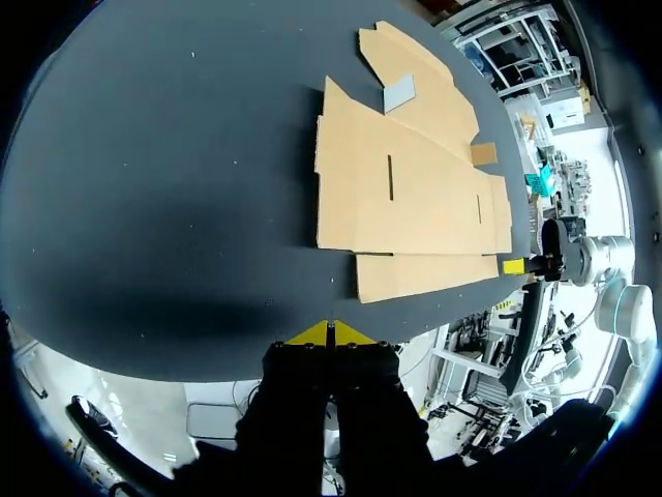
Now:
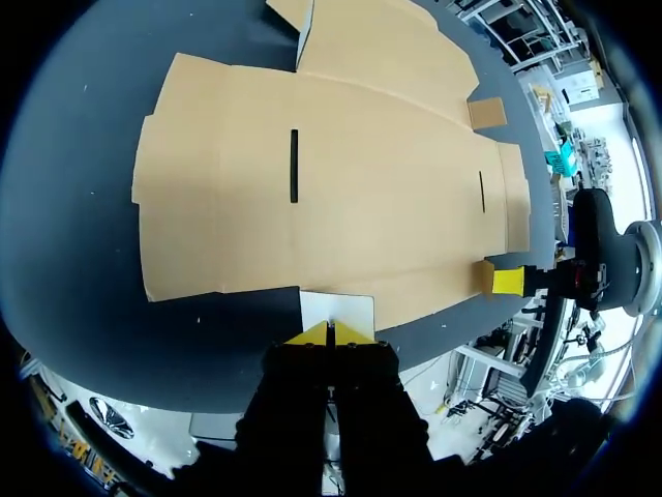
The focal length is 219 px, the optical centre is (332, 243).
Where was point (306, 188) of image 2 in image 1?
[397, 193]
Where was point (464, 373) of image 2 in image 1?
[444, 376]
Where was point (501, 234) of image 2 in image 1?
[491, 239]
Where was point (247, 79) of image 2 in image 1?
[360, 114]
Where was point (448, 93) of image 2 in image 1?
[461, 137]
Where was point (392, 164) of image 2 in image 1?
[434, 188]
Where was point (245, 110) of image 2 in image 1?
[363, 138]
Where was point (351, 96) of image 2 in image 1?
[414, 140]
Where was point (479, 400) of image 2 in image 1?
[459, 402]
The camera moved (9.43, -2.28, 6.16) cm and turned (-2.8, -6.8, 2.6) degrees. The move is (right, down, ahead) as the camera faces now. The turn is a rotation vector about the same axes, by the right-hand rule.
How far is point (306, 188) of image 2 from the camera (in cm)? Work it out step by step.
Same point in image 1: (397, 193)
Lens distortion: small
With the camera's turn undone = (397, 193) rotated by (2.8, 6.8, -2.6) degrees = (425, 175)
Disparity in x = 425 - 306 = 119 px
Pixels from centre = 425 - 332 = 93 px
Depth = (focal length · move right - pixels from centre · move ahead) / disparity = (219 · 9.43 - 93 · 6.16) / 119 = (2065.17 - 572.88) / 119 = 1492.29 / 119 = 12.5 cm
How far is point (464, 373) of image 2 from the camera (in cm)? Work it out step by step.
Same point in image 1: (444, 376)
Lens distortion: too large to triangulate
Depth by eye ≈ 121.4 cm
